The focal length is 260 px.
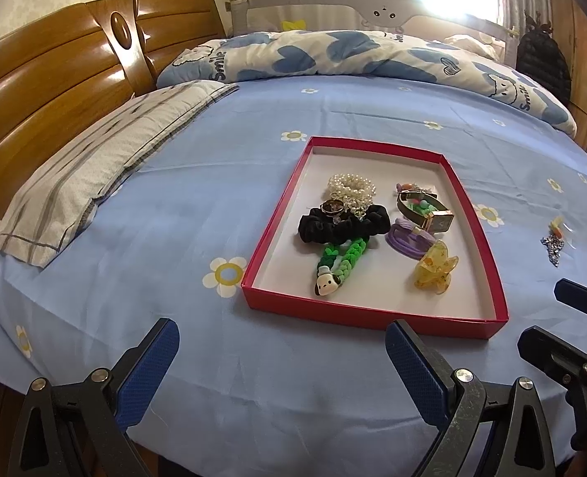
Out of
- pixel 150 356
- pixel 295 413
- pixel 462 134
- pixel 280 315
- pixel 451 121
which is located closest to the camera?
pixel 150 356

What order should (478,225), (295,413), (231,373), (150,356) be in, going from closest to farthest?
(150,356) < (295,413) < (231,373) < (478,225)

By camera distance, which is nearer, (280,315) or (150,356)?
(150,356)

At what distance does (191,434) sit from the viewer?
127 millimetres

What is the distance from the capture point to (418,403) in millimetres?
72

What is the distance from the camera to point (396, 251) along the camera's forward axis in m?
0.234

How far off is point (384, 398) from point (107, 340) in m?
0.233

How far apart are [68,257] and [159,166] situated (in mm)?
225

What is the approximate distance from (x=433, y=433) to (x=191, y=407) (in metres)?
0.169

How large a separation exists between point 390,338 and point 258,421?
0.104m

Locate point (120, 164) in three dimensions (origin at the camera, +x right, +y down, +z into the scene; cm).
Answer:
(-31.5, -14.0, 38.0)

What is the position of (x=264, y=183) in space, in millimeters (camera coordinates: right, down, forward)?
(-37, -71, 327)

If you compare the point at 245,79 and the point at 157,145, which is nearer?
the point at 157,145

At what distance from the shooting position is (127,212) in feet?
1.017

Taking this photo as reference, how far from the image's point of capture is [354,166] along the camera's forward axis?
1.158 feet

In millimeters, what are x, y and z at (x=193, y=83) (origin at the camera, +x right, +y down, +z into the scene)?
(-291, -468, 622)

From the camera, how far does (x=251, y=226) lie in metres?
0.267

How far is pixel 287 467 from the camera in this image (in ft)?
0.368

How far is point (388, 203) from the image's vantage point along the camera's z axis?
0.289m

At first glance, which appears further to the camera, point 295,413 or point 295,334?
point 295,334

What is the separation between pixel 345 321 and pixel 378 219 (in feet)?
0.328

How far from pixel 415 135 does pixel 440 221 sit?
28.3 cm

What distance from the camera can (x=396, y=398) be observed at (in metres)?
0.138
